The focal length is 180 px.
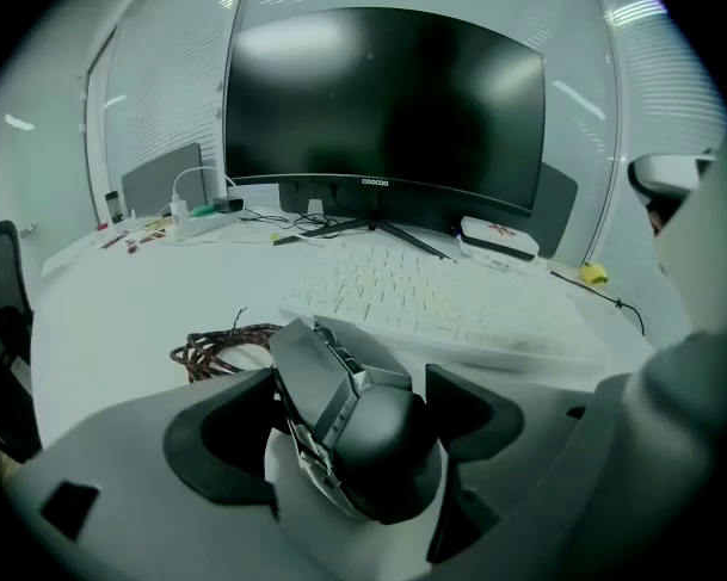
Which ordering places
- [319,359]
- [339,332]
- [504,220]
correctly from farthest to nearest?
[504,220]
[339,332]
[319,359]

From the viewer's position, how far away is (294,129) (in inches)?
9.03

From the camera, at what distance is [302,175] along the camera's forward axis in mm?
274

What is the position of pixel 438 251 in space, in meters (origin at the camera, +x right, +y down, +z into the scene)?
(0.144, -0.075, 0.328)

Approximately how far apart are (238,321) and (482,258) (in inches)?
15.28

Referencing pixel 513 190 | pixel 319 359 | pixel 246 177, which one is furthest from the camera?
pixel 246 177

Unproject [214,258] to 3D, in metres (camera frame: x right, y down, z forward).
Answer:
(-0.240, -0.051, 0.236)

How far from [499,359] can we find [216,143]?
78.8cm

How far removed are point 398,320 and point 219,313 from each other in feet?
0.56

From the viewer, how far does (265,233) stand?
1.101ft

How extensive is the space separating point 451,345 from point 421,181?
263mm

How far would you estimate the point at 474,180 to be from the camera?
0.828 ft

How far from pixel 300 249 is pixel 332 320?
0.19 metres

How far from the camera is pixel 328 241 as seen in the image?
0.32m

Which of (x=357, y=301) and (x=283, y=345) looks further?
(x=357, y=301)

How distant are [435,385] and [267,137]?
41.5 centimetres

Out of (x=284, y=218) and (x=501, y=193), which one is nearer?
(x=501, y=193)

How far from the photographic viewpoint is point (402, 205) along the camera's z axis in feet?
1.27

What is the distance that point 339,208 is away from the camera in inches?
16.16

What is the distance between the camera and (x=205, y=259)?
0.23 meters

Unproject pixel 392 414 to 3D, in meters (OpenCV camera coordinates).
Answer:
(0.015, 0.062, 0.080)

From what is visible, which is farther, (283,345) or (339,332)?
(339,332)

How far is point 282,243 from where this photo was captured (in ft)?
0.97
